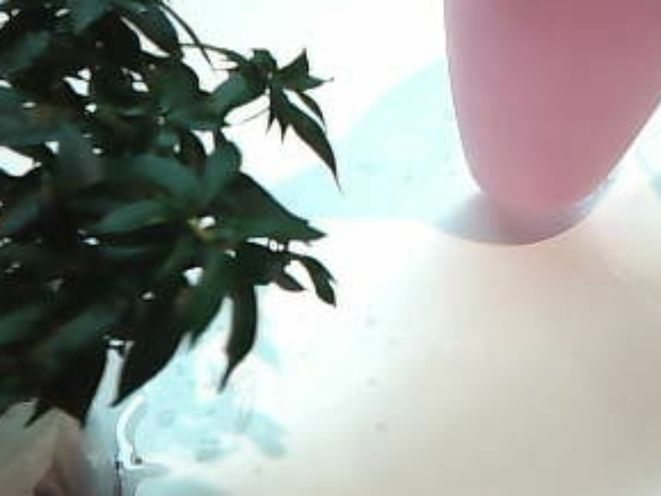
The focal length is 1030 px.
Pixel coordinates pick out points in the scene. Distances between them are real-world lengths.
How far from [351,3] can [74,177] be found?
1.621 feet

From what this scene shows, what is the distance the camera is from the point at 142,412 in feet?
1.693

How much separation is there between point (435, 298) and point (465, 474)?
0.330 ft

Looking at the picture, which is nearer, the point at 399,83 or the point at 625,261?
the point at 625,261

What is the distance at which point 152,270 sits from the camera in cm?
23.0

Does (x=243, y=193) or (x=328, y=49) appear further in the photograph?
(x=328, y=49)

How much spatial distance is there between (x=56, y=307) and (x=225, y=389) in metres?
0.302

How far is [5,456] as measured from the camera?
35.5cm

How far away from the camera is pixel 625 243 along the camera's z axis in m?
0.580

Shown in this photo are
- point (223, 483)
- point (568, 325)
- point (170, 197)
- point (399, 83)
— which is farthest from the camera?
point (399, 83)

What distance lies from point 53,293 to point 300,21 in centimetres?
49.1

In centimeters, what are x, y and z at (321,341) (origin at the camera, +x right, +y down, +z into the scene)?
(-0.5, 4.8, 54.0)

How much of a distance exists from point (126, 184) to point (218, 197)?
0.021 m

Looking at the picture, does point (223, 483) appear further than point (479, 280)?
No

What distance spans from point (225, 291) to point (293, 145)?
0.404 meters

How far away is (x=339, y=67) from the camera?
664mm

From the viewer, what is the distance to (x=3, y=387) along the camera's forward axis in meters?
0.210

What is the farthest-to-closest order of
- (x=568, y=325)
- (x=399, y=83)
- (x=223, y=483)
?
(x=399, y=83)
(x=568, y=325)
(x=223, y=483)

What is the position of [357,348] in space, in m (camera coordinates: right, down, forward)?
(0.014, 0.052, 0.538)

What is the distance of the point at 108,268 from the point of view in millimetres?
228

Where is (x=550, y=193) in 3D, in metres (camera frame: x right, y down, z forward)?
(0.116, -0.029, 0.543)

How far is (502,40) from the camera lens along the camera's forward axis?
44.9 centimetres

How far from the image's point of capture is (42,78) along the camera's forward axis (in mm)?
254
